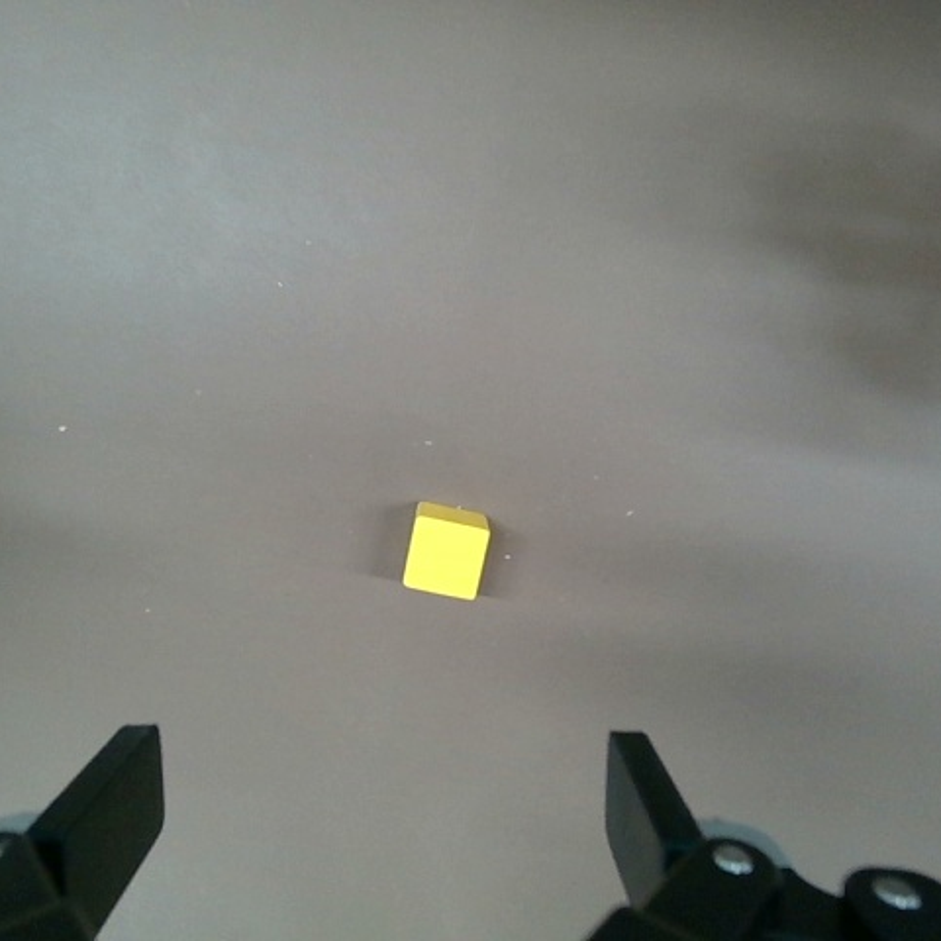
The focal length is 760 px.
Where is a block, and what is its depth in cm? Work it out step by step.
Location: (447, 549)
Edge pixels: (409, 543), (484, 558)
Size in the image = √((484 - 409)² + (558 - 543)²) = 76 px
True size ≈ 5.0 cm
Distance = focal length · true size / size in the image = 760 · 5.0 / 76 = 50.0 cm
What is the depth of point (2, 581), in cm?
57.1
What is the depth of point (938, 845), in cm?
57.2
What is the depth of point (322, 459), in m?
0.544
